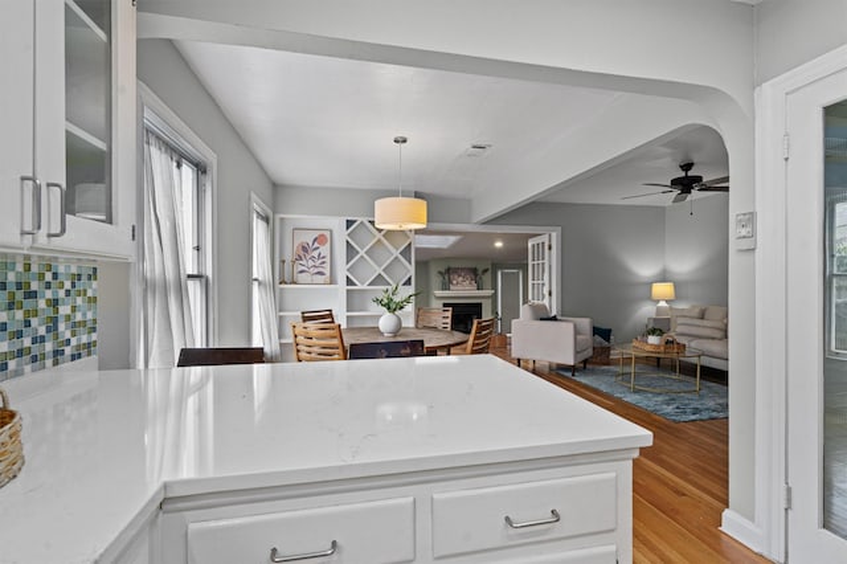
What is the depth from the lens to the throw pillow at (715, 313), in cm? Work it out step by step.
Edges: (703, 312), (727, 314)
Real span across the view: about 32.9 cm
Span in pixels = sqrt((727 - 703)^2 + (314 - 312)^2) = 24 px
Focal length: about 430 px
Distance from the camera = focal length * real span / span in pixels = 430 * 32.9 / 24 = 589.5 cm
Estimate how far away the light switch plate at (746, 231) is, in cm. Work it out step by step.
Edges: (744, 212), (745, 250)
Real span across the view: about 17.5 cm
Span in pixels = sqrt((745 - 744)^2 + (250 - 212)^2) = 38 px
Distance from the camera = focal length * real span / span in pixels = 430 * 17.5 / 38 = 198.0 cm
